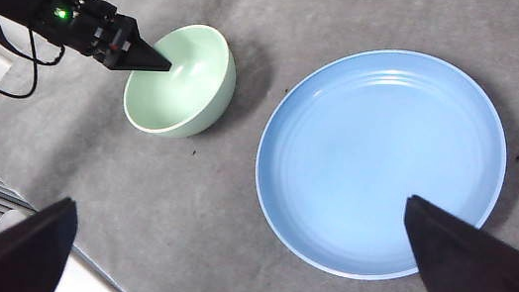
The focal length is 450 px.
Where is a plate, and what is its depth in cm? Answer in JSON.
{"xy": [381, 160], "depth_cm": 37.4}
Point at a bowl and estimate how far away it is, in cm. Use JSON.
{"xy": [182, 84], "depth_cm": 53.4}
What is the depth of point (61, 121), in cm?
63.3
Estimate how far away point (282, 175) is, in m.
0.406
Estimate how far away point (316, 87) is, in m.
0.427
